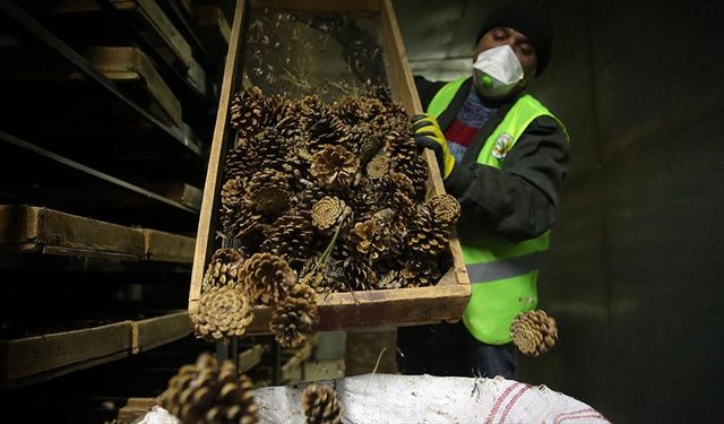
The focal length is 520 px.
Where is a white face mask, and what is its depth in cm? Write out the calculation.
Pixel: (497, 71)
Opposite edges: (482, 94), (511, 49)
Span in the image = √((511 − 482)² + (94 − 49)²) = 54 px
True span ≈ 13.7 cm
Depth = focal length × true span / span in the image = 520 × 13.7 / 54 = 131.9 cm
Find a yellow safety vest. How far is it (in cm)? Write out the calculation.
Pixel: (491, 251)
Opposite edges: (466, 77), (500, 344)
Span in the image = √((500 − 466)² + (344 − 77)²) = 269 px
True span ≈ 62.8 cm
Depth = focal length × true span / span in the image = 520 × 62.8 / 269 = 121.4 cm
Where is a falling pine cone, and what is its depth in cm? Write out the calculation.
Pixel: (222, 314)
Opposite edges: (194, 328), (248, 302)
Span in the image = √((248 − 194)² + (328 − 302)²) = 60 px
True span ≈ 8.6 cm
Depth = focal length × true span / span in the image = 520 × 8.6 / 60 = 74.5 cm
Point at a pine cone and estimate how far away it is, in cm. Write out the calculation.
Pixel: (295, 317)
Opposite edges: (284, 346), (307, 285)
Span in the image = √((307 − 284)² + (346 − 285)²) = 65 px
True span ≈ 9.6 cm
Depth = focal length × true span / span in the image = 520 × 9.6 / 65 = 76.8 cm
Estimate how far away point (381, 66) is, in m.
1.38
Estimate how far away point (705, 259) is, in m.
1.20
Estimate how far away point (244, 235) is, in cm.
92.5
